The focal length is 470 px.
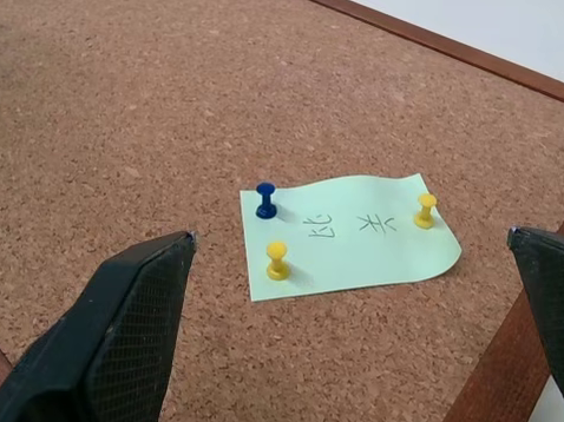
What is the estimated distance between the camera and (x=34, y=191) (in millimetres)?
181

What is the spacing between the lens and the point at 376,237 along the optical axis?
0.166 metres

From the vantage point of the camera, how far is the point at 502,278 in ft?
0.511

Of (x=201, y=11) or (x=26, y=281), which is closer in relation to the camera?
(x=26, y=281)

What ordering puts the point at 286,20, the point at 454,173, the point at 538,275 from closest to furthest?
the point at 538,275, the point at 454,173, the point at 286,20

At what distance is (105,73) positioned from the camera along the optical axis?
0.241 m

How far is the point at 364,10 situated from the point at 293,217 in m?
0.198

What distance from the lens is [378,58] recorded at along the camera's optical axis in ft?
0.861

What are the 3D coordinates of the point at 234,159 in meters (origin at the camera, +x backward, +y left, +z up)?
(-0.196, 0.020, 0.022)

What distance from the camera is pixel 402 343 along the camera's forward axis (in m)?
0.138

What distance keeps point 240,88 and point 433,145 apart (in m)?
0.100

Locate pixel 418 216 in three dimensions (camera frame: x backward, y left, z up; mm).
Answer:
(-172, -51, -2)

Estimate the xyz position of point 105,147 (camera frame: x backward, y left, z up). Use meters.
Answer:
(-0.200, 0.075, 0.027)

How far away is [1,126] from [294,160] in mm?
131

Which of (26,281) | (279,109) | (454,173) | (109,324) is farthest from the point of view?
(279,109)

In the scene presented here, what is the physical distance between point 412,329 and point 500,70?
185 mm

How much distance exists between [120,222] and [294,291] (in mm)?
69

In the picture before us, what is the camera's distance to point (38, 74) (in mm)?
238

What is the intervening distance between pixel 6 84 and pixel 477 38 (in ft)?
0.900

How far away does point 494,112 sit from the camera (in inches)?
8.98

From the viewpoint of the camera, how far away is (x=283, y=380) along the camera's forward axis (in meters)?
0.130

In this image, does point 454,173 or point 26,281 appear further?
point 454,173

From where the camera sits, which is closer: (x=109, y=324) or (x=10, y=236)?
(x=109, y=324)
